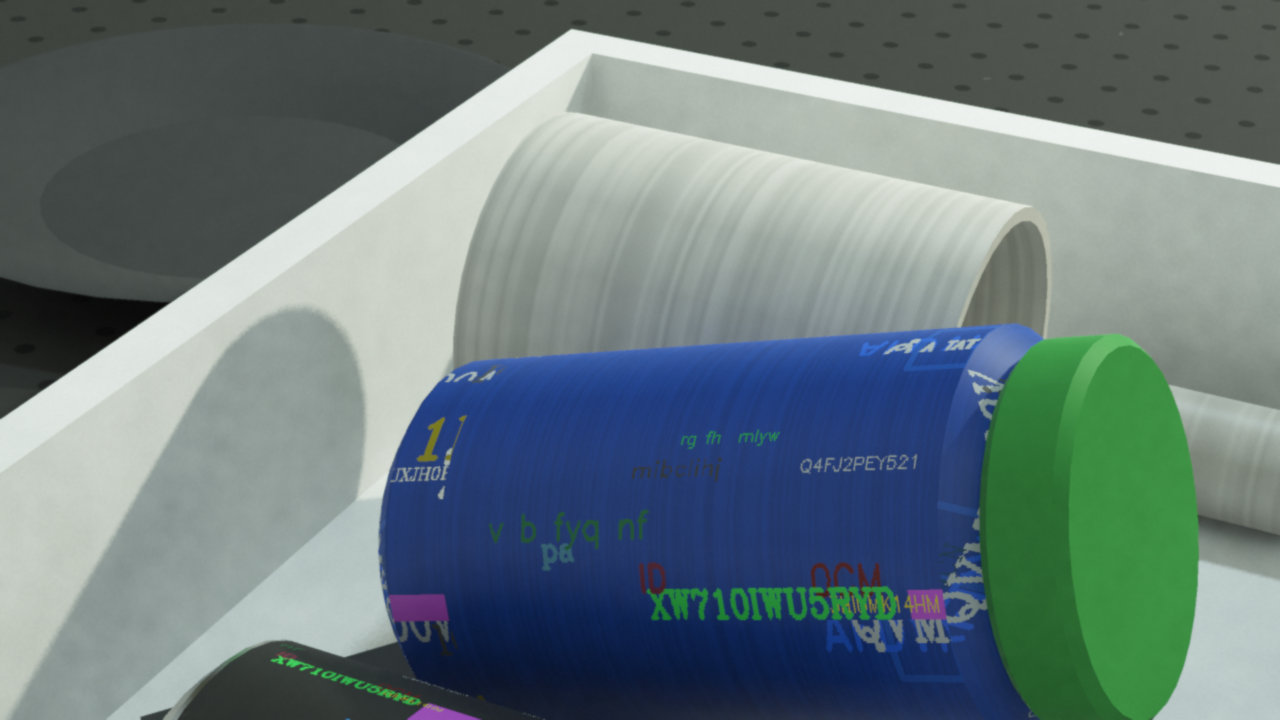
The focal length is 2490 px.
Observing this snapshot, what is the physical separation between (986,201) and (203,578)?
0.615 ft

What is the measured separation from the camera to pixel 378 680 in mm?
412

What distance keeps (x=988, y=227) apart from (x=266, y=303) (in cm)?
15.7

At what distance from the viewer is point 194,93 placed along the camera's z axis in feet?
2.647

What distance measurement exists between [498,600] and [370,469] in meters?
0.171

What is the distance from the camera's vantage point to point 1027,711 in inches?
16.07

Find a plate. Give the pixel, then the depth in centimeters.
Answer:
(200, 144), 78.2 centimeters

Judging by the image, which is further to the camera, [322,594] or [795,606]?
[322,594]

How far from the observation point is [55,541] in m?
0.489

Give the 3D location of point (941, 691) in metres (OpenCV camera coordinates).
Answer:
(0.049, 0.054, 0.401)

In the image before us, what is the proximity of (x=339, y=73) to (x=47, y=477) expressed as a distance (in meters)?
0.354

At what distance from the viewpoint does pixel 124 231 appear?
0.725 m

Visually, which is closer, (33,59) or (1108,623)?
(1108,623)

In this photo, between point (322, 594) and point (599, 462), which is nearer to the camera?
point (599, 462)

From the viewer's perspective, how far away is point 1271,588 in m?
0.571

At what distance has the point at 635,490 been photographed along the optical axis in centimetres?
42.3

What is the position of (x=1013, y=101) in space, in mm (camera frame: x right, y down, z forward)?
(125, -87, 835)

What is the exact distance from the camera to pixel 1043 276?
553 mm
